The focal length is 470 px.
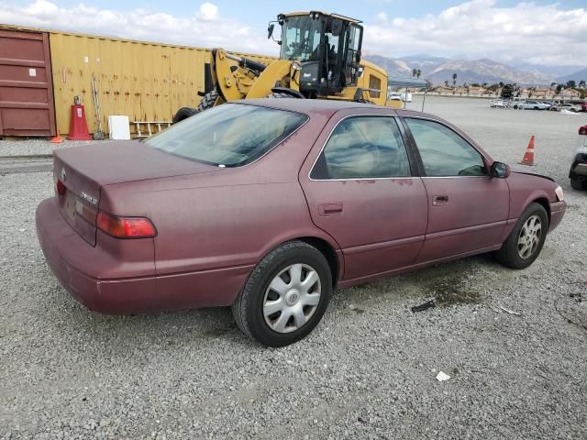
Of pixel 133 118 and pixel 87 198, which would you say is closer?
pixel 87 198

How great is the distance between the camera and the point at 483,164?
4.09 m

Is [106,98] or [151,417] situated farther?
[106,98]

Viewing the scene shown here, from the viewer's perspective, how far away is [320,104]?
346 centimetres

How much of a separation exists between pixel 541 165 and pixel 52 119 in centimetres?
1191

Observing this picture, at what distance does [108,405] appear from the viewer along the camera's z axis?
2.41 m

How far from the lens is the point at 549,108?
51.9 m

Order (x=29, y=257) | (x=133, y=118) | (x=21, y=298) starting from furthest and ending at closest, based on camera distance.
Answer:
(x=133, y=118) > (x=29, y=257) > (x=21, y=298)

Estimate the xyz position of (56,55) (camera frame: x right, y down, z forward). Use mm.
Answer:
(-5684, -3947, 11266)

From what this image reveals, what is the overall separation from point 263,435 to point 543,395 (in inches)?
65.3

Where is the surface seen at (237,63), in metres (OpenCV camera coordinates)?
(-1.39, -3.86, 11.61)

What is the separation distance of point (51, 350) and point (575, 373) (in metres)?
3.24

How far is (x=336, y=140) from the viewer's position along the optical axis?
3166mm

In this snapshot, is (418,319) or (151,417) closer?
(151,417)

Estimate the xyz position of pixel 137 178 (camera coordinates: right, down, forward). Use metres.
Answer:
(-0.84, -0.22, 2.53)

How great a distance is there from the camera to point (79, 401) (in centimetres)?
242

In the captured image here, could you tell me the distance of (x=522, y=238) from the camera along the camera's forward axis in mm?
4539

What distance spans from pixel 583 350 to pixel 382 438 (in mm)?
1815

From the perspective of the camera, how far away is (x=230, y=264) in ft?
8.69

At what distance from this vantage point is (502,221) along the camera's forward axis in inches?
167

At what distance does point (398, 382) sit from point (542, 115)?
44.4m

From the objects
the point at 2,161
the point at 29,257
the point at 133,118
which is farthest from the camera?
the point at 133,118

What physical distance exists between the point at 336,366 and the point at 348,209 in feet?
3.25
